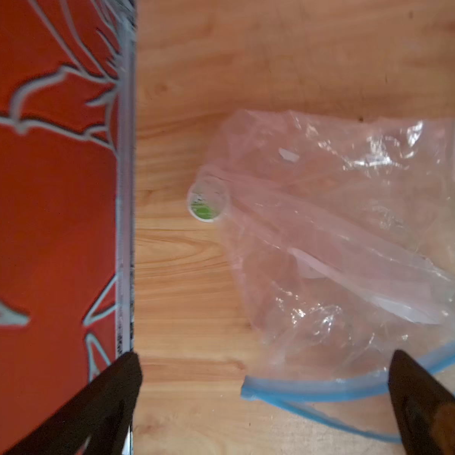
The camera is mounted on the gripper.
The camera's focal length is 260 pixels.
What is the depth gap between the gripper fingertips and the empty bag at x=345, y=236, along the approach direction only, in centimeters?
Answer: ~16.0 cm
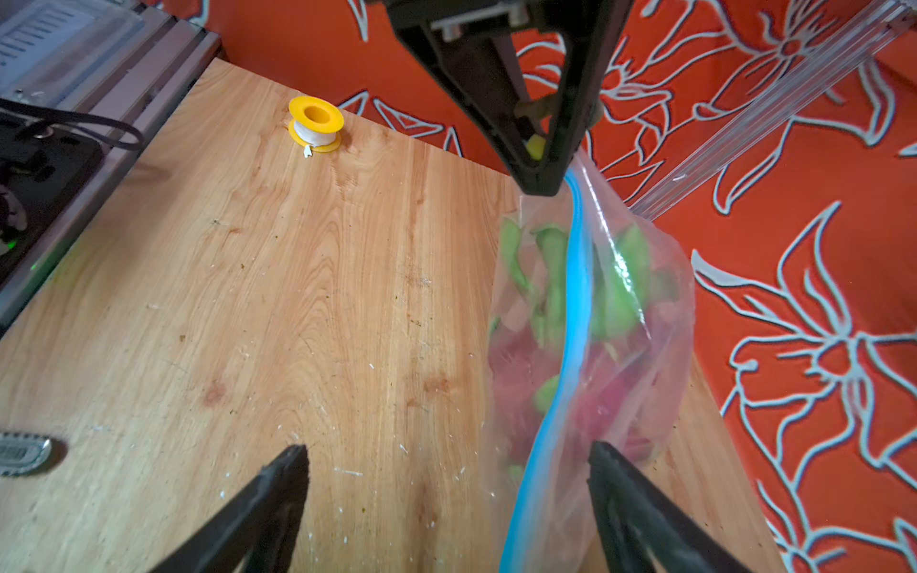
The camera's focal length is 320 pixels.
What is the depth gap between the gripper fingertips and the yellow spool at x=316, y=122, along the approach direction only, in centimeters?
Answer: ~35.4 cm
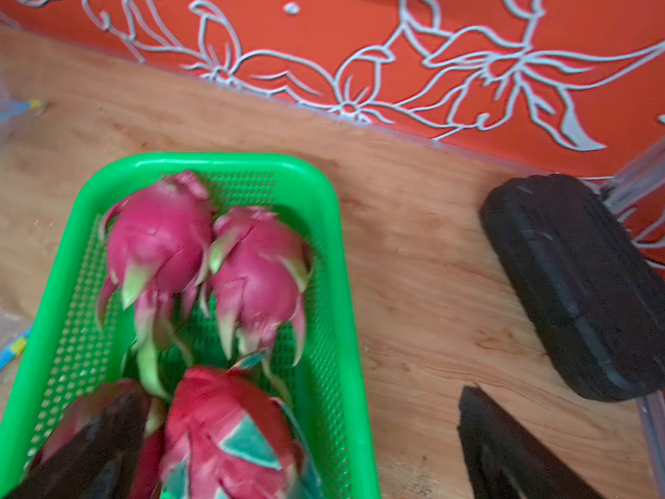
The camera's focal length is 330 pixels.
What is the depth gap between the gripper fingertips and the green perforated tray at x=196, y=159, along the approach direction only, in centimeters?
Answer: ~30.0 cm
